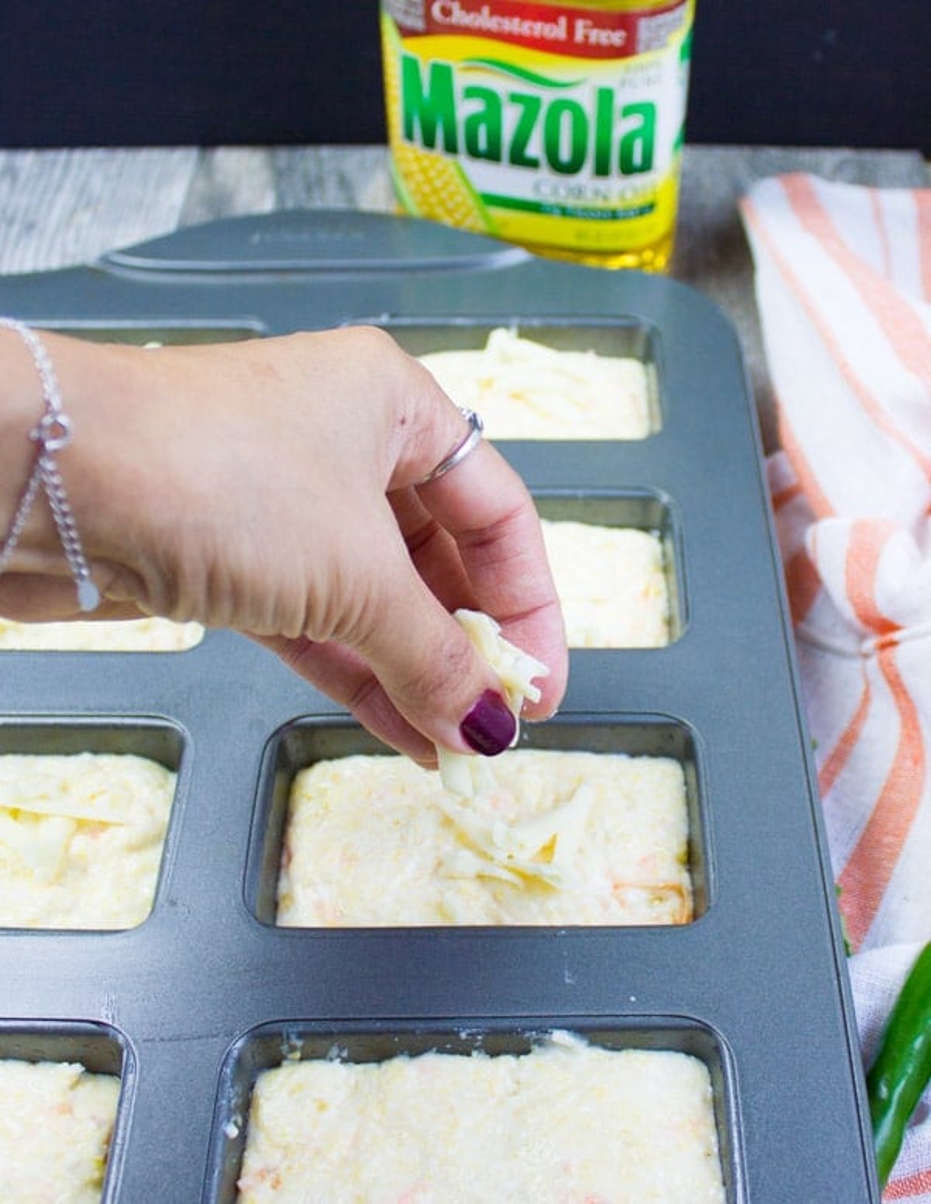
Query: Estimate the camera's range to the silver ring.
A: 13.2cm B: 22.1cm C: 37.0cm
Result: C: 37.0cm
